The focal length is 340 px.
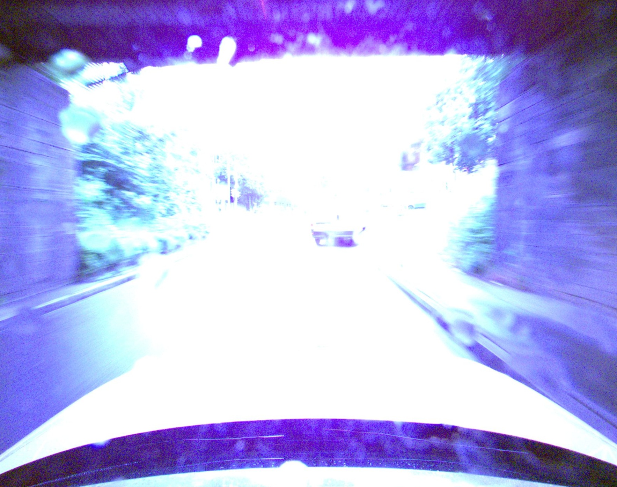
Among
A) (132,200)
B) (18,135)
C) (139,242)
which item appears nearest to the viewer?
(18,135)

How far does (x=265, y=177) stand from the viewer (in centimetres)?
6953

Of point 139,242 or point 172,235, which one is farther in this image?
point 172,235

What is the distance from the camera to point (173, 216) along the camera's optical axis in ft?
45.0

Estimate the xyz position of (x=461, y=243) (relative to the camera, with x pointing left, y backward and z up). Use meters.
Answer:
(-3.75, -8.42, 0.05)

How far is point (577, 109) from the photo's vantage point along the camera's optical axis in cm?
473

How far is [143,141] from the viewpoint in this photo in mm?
14084

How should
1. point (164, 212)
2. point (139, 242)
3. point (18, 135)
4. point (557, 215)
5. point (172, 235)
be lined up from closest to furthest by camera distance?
point (557, 215) → point (18, 135) → point (139, 242) → point (172, 235) → point (164, 212)

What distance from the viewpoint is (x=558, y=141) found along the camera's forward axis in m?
5.16

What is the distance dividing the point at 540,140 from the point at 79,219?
8.92m

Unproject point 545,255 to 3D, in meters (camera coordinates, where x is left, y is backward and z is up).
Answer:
(-3.77, -5.51, -0.16)

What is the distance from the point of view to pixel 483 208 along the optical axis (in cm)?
833

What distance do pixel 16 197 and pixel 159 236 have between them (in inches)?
218

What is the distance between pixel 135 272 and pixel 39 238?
2.38m

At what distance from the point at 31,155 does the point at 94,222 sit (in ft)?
10.1

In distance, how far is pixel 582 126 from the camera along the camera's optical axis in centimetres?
467

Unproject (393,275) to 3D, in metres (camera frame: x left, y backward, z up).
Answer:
(-1.83, -7.54, -0.65)

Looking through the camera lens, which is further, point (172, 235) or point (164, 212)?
point (164, 212)

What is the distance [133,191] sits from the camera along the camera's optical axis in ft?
41.9

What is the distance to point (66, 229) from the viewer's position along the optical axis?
6.70 m

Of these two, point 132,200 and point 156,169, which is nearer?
point 132,200

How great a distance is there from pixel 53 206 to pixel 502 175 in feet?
28.8

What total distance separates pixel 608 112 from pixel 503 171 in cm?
238
